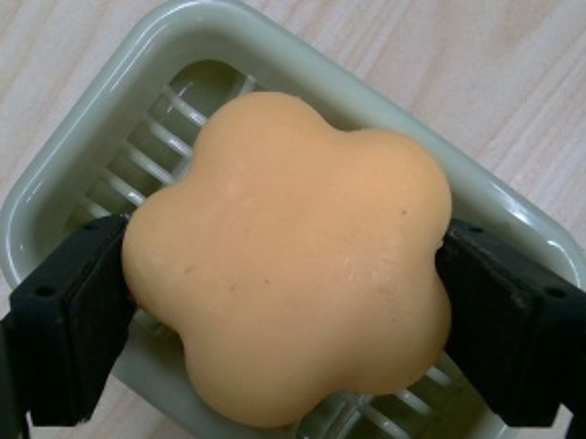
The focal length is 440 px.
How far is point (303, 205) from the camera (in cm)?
7.8
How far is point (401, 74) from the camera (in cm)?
13.1
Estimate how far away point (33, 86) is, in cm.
13.3
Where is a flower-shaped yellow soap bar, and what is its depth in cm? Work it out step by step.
Position in the image: (280, 248)
Endpoints: (199, 393), (403, 138)
Size in the image = √((403 - 199)² + (393 - 138)²) = 327 px
True size ≈ 5.9 cm
Depth = focal length · true size / size in the image = 440 · 5.9 / 327 = 7.9 cm
